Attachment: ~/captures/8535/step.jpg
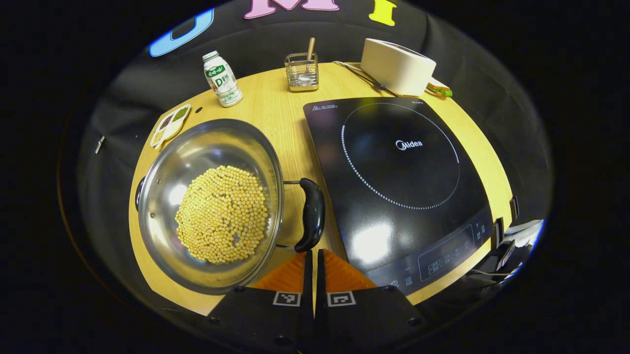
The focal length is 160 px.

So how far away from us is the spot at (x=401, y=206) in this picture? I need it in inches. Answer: 6.1
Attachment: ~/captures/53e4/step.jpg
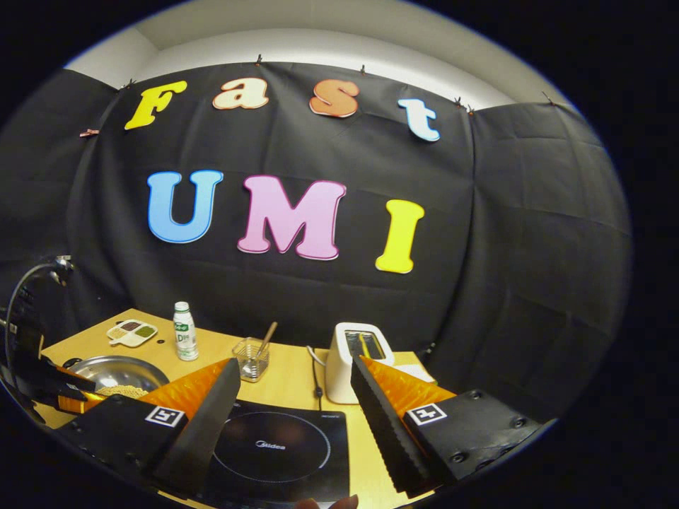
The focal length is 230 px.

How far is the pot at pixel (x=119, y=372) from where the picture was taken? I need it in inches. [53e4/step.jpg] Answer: 10.3
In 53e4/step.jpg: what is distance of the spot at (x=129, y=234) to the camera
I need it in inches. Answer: 24.5
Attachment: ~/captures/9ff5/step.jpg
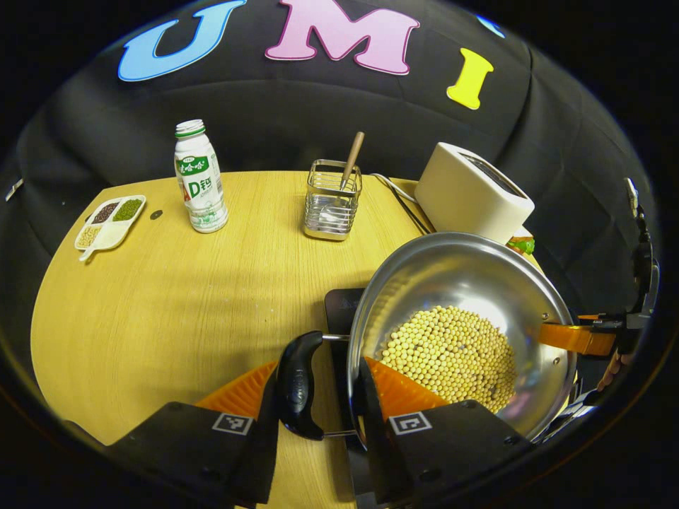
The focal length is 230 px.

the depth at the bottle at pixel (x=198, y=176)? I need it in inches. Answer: 9.5
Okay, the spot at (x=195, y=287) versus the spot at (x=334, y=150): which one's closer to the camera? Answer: spot at (x=195, y=287)
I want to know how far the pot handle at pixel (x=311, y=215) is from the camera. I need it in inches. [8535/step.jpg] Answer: 4.6
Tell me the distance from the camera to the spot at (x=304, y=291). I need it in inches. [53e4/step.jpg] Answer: 34.2
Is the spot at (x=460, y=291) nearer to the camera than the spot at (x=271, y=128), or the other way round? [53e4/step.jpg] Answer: spot at (x=271, y=128)
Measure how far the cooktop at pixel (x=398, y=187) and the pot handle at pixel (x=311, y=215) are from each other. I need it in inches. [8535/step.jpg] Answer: 4.4
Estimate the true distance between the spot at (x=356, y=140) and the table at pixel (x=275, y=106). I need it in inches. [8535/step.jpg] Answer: 8.9
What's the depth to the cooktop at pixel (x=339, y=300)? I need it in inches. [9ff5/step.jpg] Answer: 8.6
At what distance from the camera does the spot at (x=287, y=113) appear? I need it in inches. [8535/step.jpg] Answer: 11.6
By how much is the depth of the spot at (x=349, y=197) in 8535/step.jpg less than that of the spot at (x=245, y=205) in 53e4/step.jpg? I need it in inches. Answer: 25.2
